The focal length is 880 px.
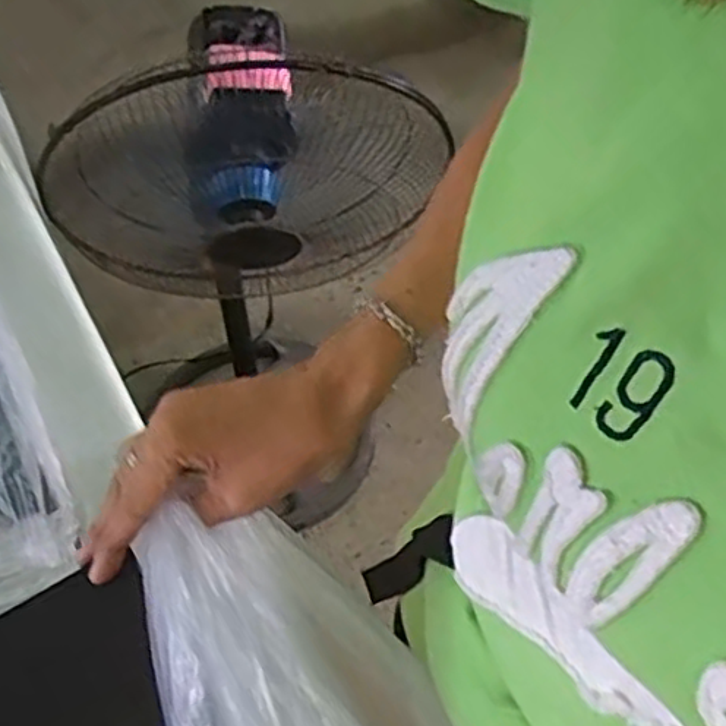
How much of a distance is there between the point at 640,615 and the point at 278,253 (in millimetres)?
723

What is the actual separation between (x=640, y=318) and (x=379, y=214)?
0.868 m

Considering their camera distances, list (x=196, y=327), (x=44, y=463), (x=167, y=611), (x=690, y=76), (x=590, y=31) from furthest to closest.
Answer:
(x=196, y=327) > (x=44, y=463) > (x=167, y=611) > (x=590, y=31) > (x=690, y=76)

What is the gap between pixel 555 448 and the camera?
0.236m

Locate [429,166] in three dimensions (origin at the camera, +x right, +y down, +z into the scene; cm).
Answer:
(7.5, -22.7, 104.2)

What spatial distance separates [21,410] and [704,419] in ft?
1.416

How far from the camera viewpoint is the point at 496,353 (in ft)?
0.797

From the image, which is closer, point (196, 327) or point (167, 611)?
point (167, 611)

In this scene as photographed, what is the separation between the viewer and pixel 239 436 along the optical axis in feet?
1.269

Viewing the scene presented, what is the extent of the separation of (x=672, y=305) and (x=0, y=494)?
39.0 centimetres

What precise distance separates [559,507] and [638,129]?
0.322ft

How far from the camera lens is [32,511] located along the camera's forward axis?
18.43 inches

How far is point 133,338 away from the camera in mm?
1792

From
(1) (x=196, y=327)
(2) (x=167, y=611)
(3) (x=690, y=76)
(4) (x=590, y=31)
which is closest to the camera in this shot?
(3) (x=690, y=76)

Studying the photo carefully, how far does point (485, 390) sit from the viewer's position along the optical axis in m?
0.250

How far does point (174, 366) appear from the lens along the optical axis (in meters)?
1.692

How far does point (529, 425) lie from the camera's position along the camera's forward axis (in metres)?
0.241

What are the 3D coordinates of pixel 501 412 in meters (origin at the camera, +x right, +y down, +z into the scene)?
(0.038, 0.014, 0.248)

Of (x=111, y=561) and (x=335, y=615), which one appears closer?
(x=111, y=561)

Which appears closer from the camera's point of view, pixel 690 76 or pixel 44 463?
pixel 690 76

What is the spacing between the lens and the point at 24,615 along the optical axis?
0.432m

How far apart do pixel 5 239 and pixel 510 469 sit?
53.8cm

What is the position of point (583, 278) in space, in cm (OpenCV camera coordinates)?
(5.2, -2.0, 21.9)
